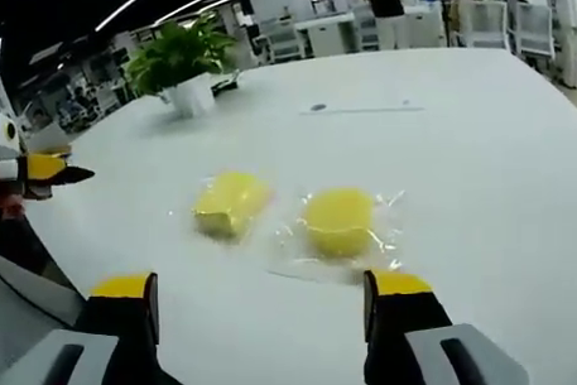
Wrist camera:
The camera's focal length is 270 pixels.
From the camera's viewpoint, the farther of the potted plant and the round block @ (341,221) is the potted plant.
Measured across, the squarish block @ (230,205) comes to 8.6 cm.
The squarish block @ (230,205) sits 34.8 cm from the camera.
